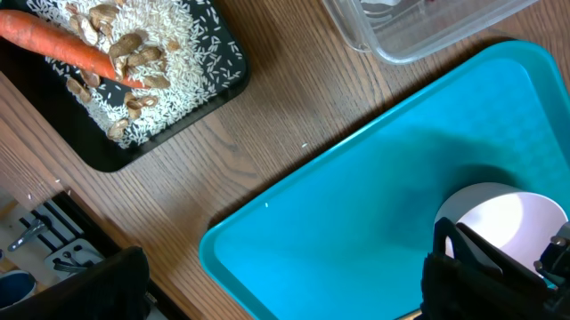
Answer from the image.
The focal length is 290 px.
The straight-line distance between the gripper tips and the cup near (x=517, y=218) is 35 cm.
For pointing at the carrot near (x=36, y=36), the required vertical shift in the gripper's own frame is up.
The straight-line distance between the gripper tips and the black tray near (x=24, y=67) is 33 cm.
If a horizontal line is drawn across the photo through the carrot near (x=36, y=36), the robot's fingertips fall below it.
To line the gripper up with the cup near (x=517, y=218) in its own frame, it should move 26 cm to the right and 13 cm down.
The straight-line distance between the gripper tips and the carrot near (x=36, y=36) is 30 cm.
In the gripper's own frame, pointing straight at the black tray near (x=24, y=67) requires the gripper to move up.
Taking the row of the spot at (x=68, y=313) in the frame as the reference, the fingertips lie above it.
